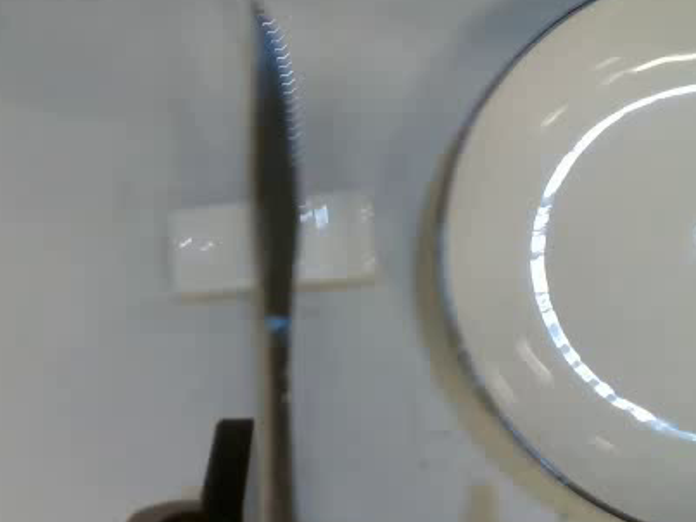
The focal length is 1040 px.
**Question:** Find the depth of the point at <422, 432>.
**Answer:** 365 mm

**Question:** what is distance between the point at <422, 432> and the point at <56, 90>
**Answer:** 187 mm

**Question:** How much distance separates the camera from the point at <425, 286>?
**Answer:** 371 mm

**Question:** How far off is the point at <534, 282> from whoever took this picture?
**Answer:** 357 mm

**Question:** What distance separates the point at <56, 90> from the camera?
**Answer:** 392 mm

**Question:** Roughly how far is the point at <425, 286> from the point at <135, 9> in the actual scene?
**Answer:** 151 mm

**Question:** Need depth of the point at <135, 9> from the camera.
**Answer:** 393 mm

**Question:** Tell me the distance between the camera and the point at <373, 12>.
**Answer:** 383 mm

